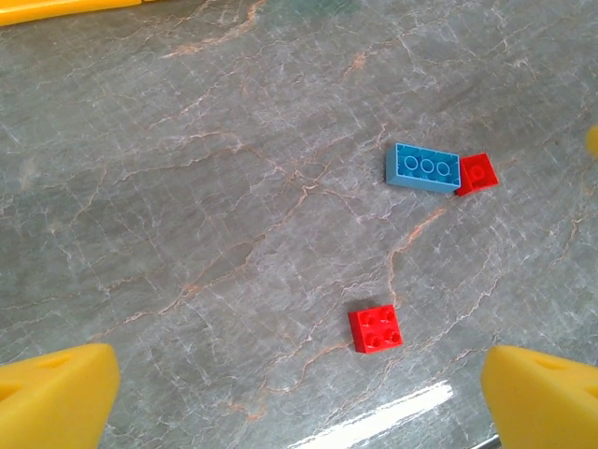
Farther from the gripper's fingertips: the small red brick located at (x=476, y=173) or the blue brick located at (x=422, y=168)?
The small red brick.
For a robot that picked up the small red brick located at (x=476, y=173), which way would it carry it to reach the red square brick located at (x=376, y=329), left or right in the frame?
Left.
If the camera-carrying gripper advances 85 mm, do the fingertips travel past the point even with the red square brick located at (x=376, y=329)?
No.
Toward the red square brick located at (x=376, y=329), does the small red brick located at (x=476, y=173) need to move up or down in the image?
Down.
